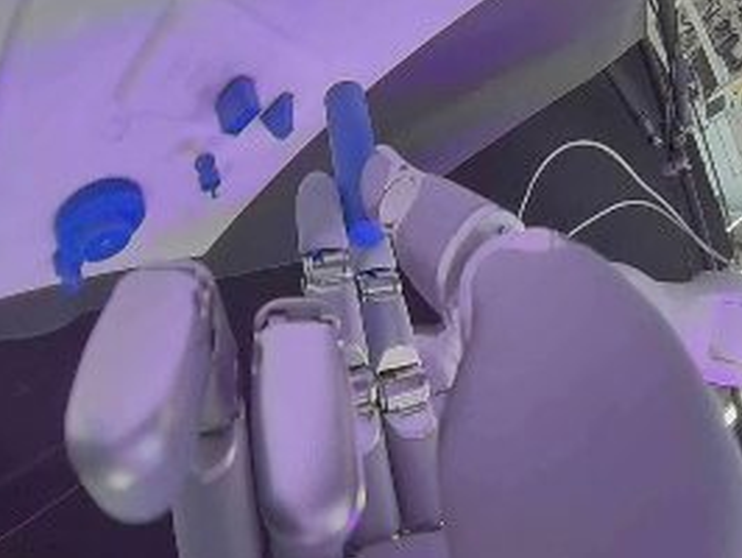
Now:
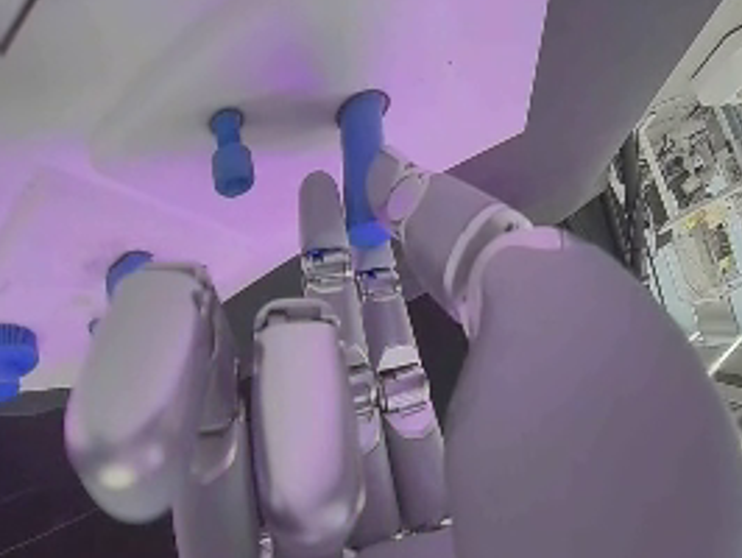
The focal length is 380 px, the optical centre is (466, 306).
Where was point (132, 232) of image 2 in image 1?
[241, 55]
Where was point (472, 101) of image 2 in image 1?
out of view
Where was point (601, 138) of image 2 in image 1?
out of view
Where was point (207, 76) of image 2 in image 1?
out of view
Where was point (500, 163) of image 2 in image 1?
out of view
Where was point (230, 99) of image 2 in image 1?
out of view
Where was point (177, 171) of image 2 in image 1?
out of view
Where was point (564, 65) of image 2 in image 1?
out of view
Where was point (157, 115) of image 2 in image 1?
out of view
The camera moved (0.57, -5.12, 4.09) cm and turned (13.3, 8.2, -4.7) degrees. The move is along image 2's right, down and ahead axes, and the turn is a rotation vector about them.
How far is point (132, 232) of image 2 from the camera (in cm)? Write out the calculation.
In image 1: (241, 55)
Lens distortion: too large to triangulate
Estimated depth ≈ 11.8 cm
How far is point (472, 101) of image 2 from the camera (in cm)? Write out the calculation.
In image 1: out of view, so can't triangulate
Estimated depth ≈ 17.7 cm
